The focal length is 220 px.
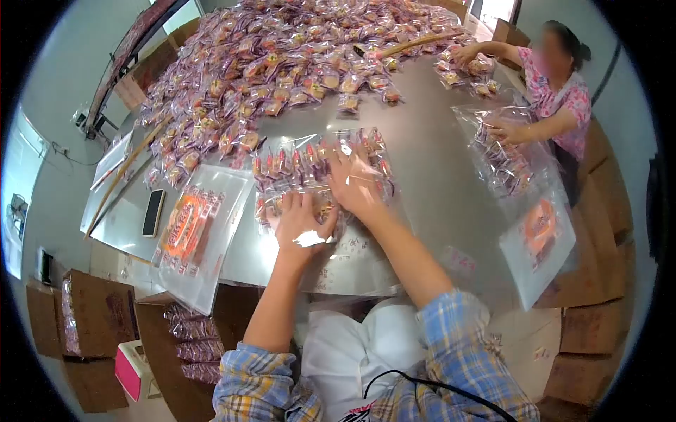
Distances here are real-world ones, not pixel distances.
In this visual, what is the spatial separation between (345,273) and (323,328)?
161 millimetres

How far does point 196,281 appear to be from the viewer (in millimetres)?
456

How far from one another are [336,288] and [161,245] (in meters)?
0.532

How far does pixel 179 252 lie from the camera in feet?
1.601

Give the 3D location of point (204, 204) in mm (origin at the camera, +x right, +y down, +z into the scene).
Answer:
(-368, -14, 542)

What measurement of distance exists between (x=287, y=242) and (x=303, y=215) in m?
0.068

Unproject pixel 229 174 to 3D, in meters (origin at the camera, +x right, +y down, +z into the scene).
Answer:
(-0.303, -0.101, 0.577)

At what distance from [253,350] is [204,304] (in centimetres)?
25.2

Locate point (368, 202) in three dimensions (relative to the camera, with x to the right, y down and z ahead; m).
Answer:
(0.062, -0.012, 0.384)

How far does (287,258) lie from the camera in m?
0.359

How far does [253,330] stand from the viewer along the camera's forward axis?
0.291m

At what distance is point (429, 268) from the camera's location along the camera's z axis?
0.309 meters

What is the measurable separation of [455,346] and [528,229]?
0.484 m

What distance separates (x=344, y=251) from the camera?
0.476m

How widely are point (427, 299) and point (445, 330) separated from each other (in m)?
0.072

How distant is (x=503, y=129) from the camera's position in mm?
498

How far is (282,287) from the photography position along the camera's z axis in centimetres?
32.4

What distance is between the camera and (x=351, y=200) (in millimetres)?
399
